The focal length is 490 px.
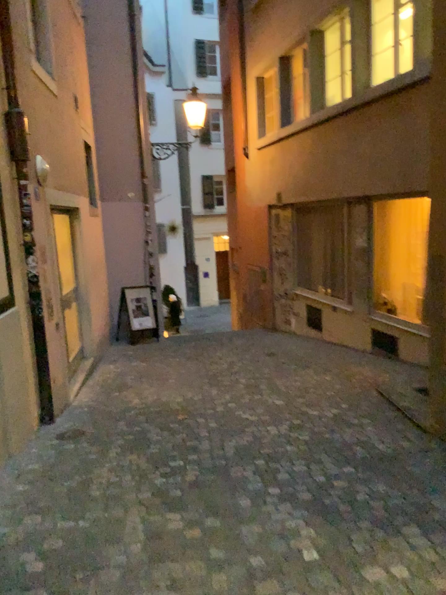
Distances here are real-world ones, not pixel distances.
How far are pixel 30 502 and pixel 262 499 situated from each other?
1.36m

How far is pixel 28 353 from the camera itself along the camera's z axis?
418 centimetres

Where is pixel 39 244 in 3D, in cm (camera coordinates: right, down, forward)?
(-172, -44, 466)

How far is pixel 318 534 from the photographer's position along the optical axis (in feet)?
8.16

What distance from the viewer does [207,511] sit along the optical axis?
2730mm

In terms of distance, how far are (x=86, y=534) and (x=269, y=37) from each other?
124 inches

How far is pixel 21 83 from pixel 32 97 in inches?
17.0

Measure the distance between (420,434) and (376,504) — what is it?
1146 millimetres

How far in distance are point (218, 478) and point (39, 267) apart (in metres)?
2.68

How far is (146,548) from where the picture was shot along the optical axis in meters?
2.36

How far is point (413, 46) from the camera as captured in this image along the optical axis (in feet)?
11.4

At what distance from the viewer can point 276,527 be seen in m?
2.55

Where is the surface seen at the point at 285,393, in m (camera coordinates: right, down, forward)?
(0.63, 1.01, 4.90)

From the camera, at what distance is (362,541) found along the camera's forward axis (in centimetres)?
241

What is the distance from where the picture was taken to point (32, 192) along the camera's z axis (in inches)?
175

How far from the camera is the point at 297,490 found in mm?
2990

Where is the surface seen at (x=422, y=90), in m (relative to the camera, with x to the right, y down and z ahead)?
(1.50, -1.50, 3.70)

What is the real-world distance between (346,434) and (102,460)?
184cm
